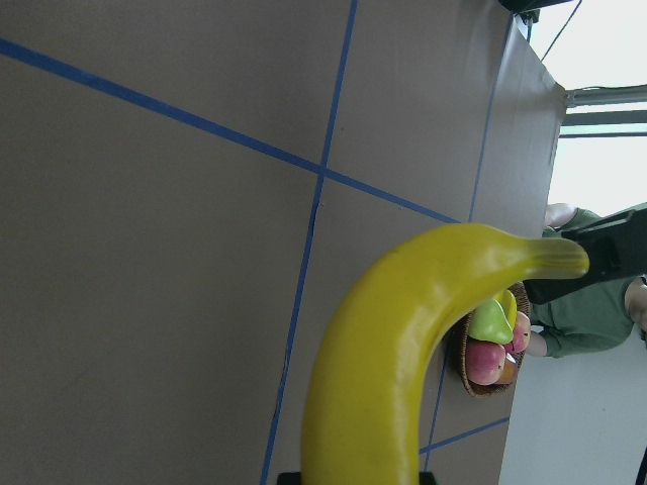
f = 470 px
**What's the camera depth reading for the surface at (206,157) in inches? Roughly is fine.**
17

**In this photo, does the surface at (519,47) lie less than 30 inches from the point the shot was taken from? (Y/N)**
N

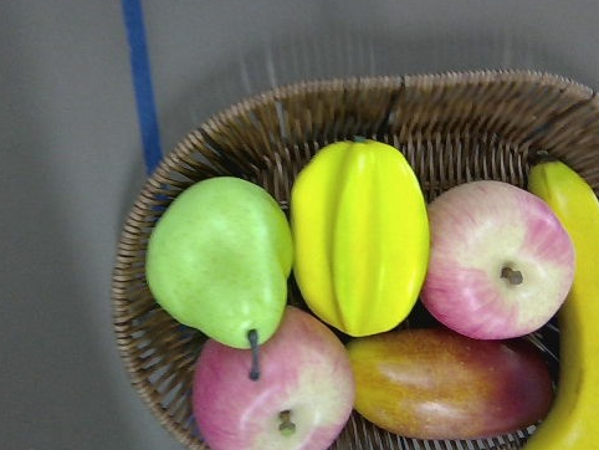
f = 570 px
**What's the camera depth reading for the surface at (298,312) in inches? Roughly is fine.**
12

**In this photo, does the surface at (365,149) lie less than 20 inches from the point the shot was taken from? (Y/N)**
Y

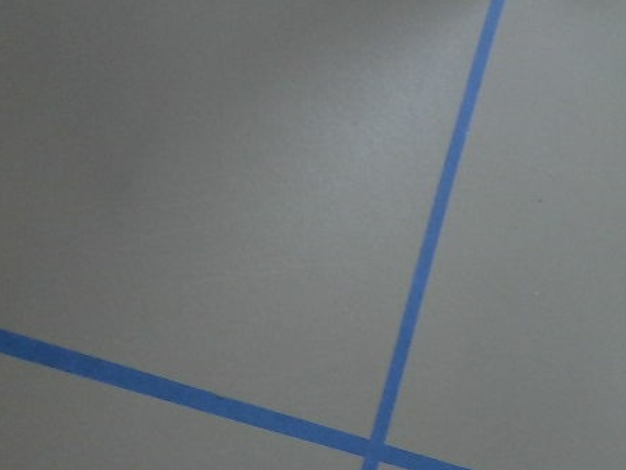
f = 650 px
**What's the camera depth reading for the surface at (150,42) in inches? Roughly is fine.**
13

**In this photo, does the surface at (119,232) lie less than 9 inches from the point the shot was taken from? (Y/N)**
N

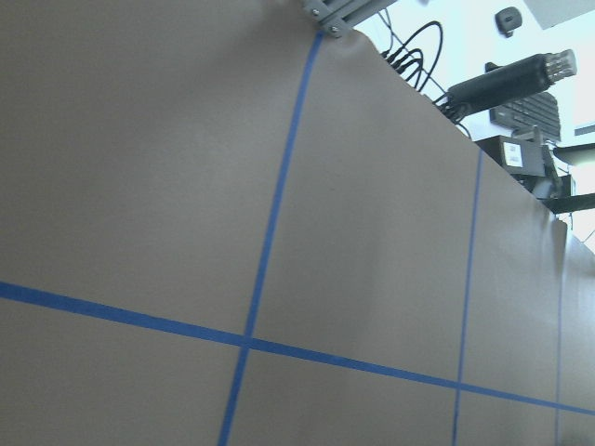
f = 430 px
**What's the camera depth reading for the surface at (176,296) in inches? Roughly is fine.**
15

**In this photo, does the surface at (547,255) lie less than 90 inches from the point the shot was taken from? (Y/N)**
Y

